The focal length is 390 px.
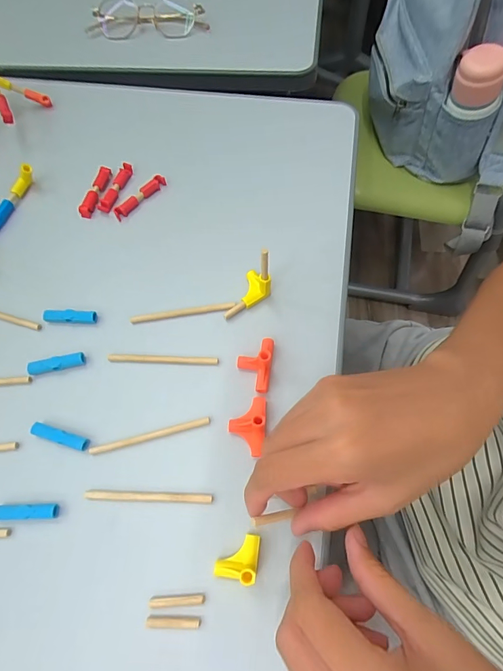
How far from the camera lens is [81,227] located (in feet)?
1.219

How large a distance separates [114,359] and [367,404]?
0.201 metres

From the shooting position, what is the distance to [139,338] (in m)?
0.313

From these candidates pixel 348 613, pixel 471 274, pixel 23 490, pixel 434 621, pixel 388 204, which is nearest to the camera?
pixel 434 621

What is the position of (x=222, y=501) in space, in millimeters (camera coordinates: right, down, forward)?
(-19, 112, 259)

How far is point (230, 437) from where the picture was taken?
10.87 inches

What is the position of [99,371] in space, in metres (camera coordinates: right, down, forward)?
(-0.120, 0.028, 0.303)

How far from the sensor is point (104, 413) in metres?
0.291

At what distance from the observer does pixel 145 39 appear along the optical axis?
1.747 feet

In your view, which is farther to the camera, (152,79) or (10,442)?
(152,79)

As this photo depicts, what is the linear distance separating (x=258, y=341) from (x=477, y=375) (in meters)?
0.152

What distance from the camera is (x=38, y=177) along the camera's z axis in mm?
402

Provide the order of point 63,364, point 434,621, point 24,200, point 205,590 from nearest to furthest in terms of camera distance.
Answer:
point 434,621 < point 205,590 < point 63,364 < point 24,200

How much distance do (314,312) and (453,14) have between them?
1.727ft

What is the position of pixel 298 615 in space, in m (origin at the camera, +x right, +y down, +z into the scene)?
(0.022, 0.131, 0.181)

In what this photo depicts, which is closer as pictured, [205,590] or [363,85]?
[205,590]

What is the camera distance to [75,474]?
27.1 centimetres

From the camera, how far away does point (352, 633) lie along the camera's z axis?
0.538ft

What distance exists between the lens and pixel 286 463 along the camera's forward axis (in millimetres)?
194

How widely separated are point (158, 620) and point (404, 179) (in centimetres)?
81.6

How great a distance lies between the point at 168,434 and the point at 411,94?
2.213 feet

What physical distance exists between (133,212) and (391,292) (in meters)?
0.835

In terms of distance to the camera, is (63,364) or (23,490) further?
(63,364)
